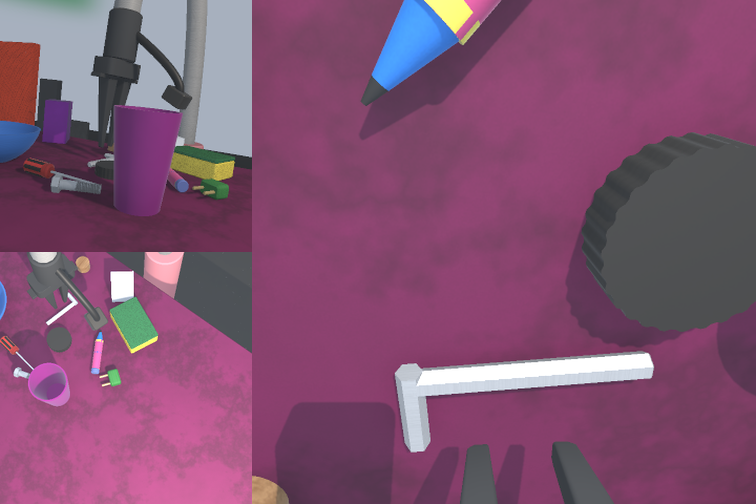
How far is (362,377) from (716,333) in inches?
4.74

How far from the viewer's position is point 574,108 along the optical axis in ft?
0.373

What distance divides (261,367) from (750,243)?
0.492 ft

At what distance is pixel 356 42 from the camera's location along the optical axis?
0.097m

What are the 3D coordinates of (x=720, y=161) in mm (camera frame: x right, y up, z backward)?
(50, 22, -110)

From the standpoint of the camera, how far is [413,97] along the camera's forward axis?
0.105m

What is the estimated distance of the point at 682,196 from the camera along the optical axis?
11.3cm

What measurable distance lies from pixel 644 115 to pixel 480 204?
0.159ft

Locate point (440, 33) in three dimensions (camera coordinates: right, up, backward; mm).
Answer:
(-14, 45, -87)

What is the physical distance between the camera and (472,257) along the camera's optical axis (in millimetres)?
127

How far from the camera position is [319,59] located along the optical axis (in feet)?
0.318

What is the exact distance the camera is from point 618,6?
0.105m

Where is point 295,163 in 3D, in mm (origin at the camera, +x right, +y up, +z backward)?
(-55, 23, -106)

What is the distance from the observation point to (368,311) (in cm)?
12.9

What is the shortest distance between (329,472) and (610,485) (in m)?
0.114

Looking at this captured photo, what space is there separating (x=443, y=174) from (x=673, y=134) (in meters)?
0.062

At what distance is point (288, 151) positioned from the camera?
10.4 centimetres
